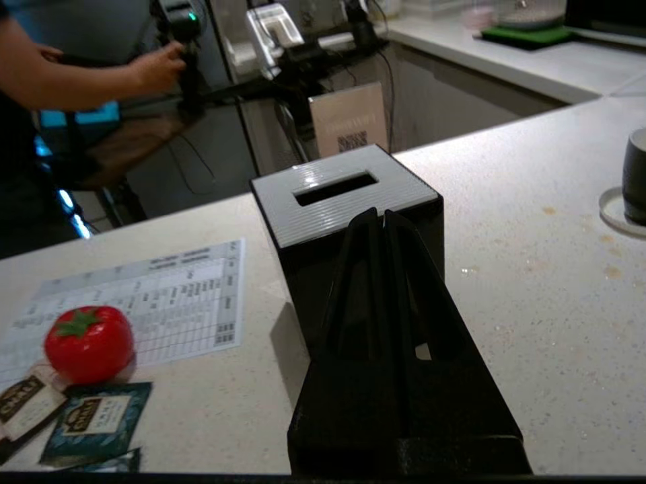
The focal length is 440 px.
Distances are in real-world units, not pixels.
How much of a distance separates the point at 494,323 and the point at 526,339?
0.112 ft

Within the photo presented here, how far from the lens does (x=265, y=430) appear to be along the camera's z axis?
1.182 ft

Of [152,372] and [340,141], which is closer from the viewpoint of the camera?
[152,372]

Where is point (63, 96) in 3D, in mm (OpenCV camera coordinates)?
(-486, -274, 847)

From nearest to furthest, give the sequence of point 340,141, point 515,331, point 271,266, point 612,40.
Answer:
1. point 515,331
2. point 271,266
3. point 340,141
4. point 612,40

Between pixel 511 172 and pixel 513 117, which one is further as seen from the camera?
pixel 513 117

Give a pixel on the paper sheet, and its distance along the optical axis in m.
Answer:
(181, 302), 0.522 m

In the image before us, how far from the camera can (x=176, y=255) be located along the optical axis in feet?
2.01

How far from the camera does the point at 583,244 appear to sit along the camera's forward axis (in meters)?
0.49

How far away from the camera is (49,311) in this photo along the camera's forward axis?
0.54 metres

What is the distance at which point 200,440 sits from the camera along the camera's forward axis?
1.182 feet

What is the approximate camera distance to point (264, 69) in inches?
62.18

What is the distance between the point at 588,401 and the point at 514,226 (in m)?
0.26

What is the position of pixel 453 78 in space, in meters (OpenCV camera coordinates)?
(0.432, -0.537, 1.425)

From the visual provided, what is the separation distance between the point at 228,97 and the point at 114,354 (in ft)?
4.08

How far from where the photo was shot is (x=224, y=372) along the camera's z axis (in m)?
0.42

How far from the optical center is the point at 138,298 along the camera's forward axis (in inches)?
21.24

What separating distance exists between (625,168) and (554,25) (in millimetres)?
979
